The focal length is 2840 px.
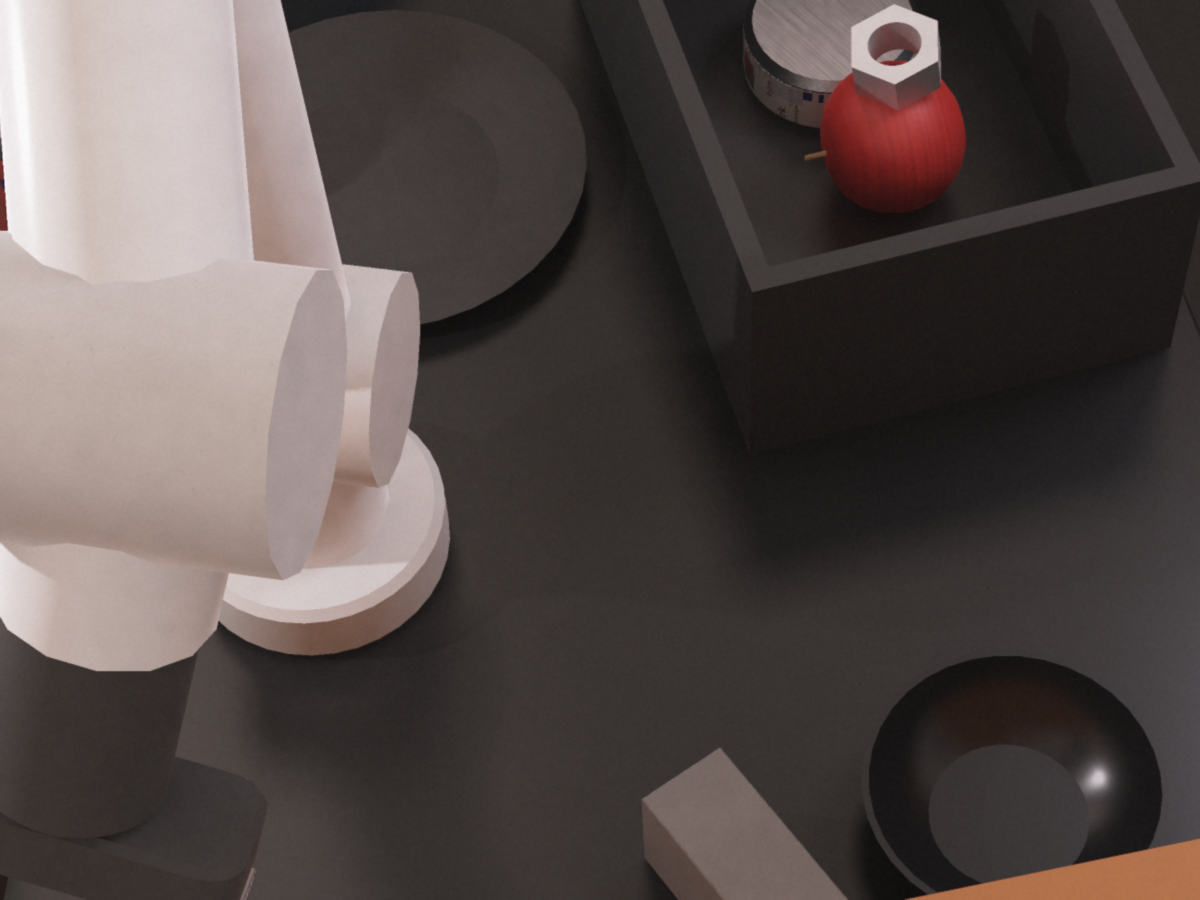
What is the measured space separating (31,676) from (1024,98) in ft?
2.327

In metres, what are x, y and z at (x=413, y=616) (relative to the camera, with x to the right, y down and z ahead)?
(-0.081, 0.072, 1.226)

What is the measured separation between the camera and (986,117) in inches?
53.78

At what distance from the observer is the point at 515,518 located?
1252mm

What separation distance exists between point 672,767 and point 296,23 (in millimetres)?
458

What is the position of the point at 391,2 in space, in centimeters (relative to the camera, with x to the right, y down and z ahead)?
(-10.5, -22.5, 142.6)

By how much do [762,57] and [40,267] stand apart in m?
0.642

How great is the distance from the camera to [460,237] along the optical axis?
1.336m

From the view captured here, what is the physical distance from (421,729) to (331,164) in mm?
310

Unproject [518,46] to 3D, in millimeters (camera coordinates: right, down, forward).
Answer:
(-40, -197, 1386)

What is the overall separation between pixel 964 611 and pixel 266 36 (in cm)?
44.3

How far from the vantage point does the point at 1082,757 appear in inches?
45.94

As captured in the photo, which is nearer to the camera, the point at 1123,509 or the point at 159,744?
the point at 159,744

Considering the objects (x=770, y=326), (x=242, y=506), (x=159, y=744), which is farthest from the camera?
(x=770, y=326)

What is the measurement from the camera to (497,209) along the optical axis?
4.403 feet

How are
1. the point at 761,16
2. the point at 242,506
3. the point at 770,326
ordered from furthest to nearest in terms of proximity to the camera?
1. the point at 761,16
2. the point at 770,326
3. the point at 242,506

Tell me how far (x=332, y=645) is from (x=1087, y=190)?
0.372 metres

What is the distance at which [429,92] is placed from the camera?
4.546 ft

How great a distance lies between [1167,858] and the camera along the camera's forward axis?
892 millimetres

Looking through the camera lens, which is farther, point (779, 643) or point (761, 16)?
point (761, 16)

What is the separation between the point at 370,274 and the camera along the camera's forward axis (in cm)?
111.2

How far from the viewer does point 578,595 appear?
122.9 cm
